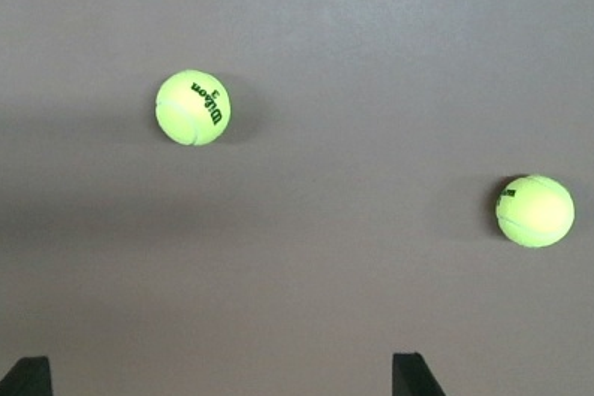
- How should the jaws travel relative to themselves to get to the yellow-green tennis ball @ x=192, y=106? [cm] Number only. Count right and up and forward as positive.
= -4.5, +6.2, +34.9
